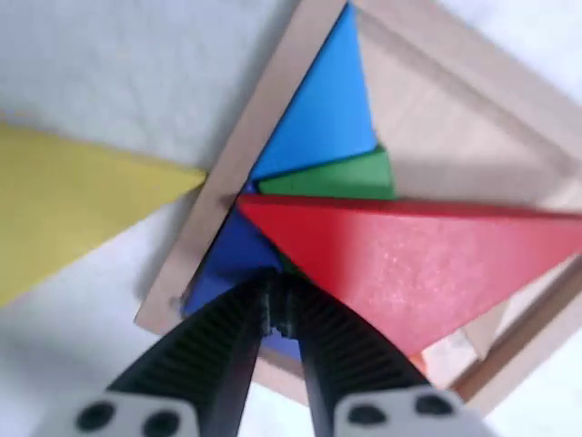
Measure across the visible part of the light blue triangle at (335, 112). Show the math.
Real size ~ 2.2 cm
Edges: (297, 90), (372, 133)
Size in pixels = sqrt((372 - 297)**2 + (133 - 90)**2) = 86 px
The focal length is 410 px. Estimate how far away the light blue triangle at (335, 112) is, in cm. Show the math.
Depth = focal length * real size / size in pixels = 410 * 2.2 / 86 = 10.5 cm
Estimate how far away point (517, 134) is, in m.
0.112
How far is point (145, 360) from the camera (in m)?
0.087
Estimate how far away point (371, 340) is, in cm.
9.3
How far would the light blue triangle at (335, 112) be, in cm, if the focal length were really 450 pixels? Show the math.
Depth = focal length * real size / size in pixels = 450 * 2.2 / 86 = 11.5 cm
